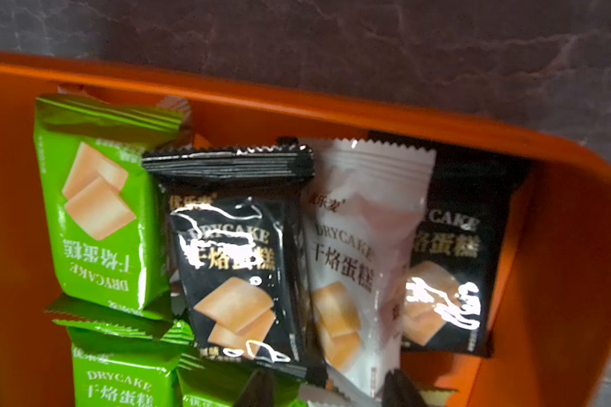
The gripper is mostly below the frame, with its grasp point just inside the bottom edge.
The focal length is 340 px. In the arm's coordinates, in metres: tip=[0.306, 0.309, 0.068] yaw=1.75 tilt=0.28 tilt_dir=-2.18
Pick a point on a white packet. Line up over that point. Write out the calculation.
White packet: pixel (365, 197)
Spot straight below the gripper: (338, 340)
Offset right in the picture ≈ 0.008 m
Offset up in the picture ≈ 0.048 m
Picture right, in the arm's axes = (cos(yaw), sin(yaw)) = (cos(1.75), sin(1.75)) = (-0.178, 0.984)
Picture up, in the arm's axes = (-sin(yaw), cos(yaw)) = (-0.984, -0.178)
Move = offset right × picture right + offset up × picture up = 0.008 × (-0.178, 0.984) + 0.048 × (-0.984, -0.178) = (-0.049, -0.001) m
Target = tip + move = (0.306, 0.309) + (-0.049, -0.001) = (0.257, 0.308) m
Length of the move = √((-0.049)² + (-0.001)²) = 0.049 m
Lined up before moving (within 0.02 m)? 0.049 ≥ 0.02, so no
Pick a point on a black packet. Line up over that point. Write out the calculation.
Black packet: pixel (231, 191)
Spot straight below the gripper: (338, 340)
Offset right in the picture ≈ -0.036 m
Offset up in the picture ≈ 0.048 m
Picture right, in the arm's axes = (cos(yaw), sin(yaw)) = (cos(1.75), sin(1.75)) = (-0.178, 0.984)
Picture up, in the arm's axes = (-sin(yaw), cos(yaw)) = (-0.984, -0.178)
Move = offset right × picture right + offset up × picture up = -0.036 × (-0.178, 0.984) + 0.048 × (-0.984, -0.178) = (-0.041, -0.044) m
Target = tip + move = (0.306, 0.309) + (-0.041, -0.044) = (0.265, 0.265) m
Length of the move = √((-0.041)² + (-0.044)²) = 0.060 m
Lined up before moving (within 0.02 m)? 0.060 ≥ 0.02, so no
